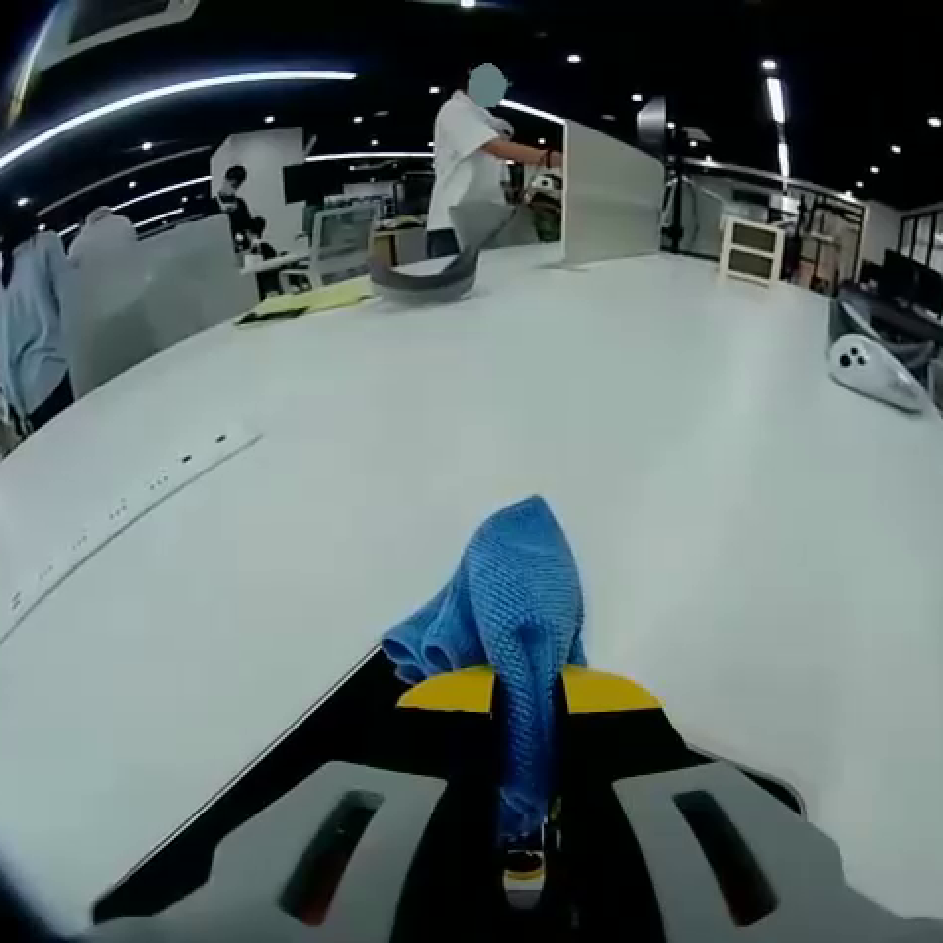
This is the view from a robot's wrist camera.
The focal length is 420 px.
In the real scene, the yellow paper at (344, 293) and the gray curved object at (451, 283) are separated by 0.26 m, point to point.
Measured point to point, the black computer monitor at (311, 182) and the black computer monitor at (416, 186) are 2.15 m apart.
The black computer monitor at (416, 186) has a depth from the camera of 4.36 m.
